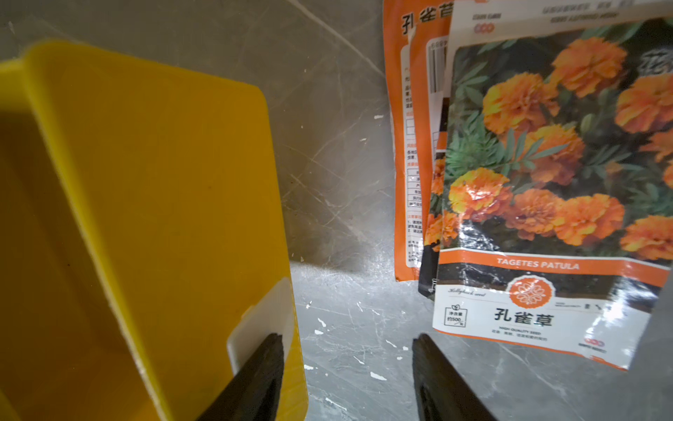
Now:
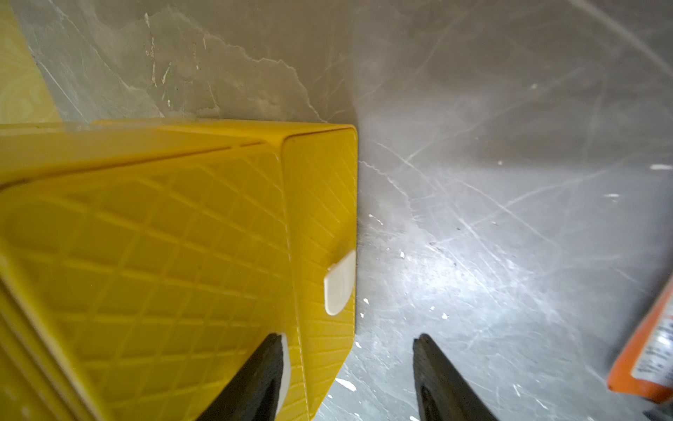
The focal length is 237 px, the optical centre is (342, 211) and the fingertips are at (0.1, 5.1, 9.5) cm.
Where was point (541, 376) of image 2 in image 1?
[369, 288]
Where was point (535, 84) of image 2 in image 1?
[305, 69]
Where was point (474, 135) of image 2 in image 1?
[282, 108]
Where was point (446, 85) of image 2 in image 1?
[257, 74]
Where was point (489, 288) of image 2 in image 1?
[321, 226]
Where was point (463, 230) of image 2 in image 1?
[294, 183]
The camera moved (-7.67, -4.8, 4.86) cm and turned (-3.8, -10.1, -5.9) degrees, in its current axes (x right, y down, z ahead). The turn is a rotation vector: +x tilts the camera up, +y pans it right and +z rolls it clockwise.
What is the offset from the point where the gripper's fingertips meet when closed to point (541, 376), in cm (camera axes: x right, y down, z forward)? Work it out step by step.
Match in image 1: (369, 288)
Lens distortion: small
With the camera's turn undone = (369, 288) rotated by (3.8, 10.1, 5.9) degrees = (404, 278)
Parallax in x = 404 - 541 = -137 px
Pixels from centre = 404 - 342 = 62 px
Depth = (focal length * move right - pixels from centre * move ahead) / parallax = (237 * (-7.67) - 62 * 4.86) / (-137) = (-1817.79 - 301.32) / (-137) = -2119.11 / (-137) = 15.5 cm
Right of the camera ~ 13.0 cm
Down from the camera ~ 10.1 cm
From the fingertips = (right, down, depth) - fingertips = (13.0, 10.1, 15.5) - (0.1, 5.1, 9.5) = (12.9, 5.0, 6.0) cm
Between the fingers? no
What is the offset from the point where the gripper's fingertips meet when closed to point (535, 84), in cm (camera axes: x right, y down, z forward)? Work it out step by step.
Match in image 1: (305, 69)
Lens distortion: small
With the camera's turn undone = (305, 69) rotated by (3.8, 10.1, 5.9) degrees = (362, 47)
Parallax in x = 362 - 535 = -173 px
Pixels from centre = 362 - 342 = 20 px
Depth = (focal length * move right - pixels from centre * move ahead) / parallax = (237 * (-7.67) - 20 * 4.86) / (-173) = (-1817.79 - 97.2) / (-173) = -1914.99 / (-173) = 11.1 cm
Right of the camera ~ 9.0 cm
Down from the camera ~ -5.6 cm
From the fingertips = (right, down, depth) - fingertips = (9.0, -5.6, 11.1) - (0.1, 5.1, 9.5) = (8.9, -10.7, 1.6) cm
Between the fingers? no
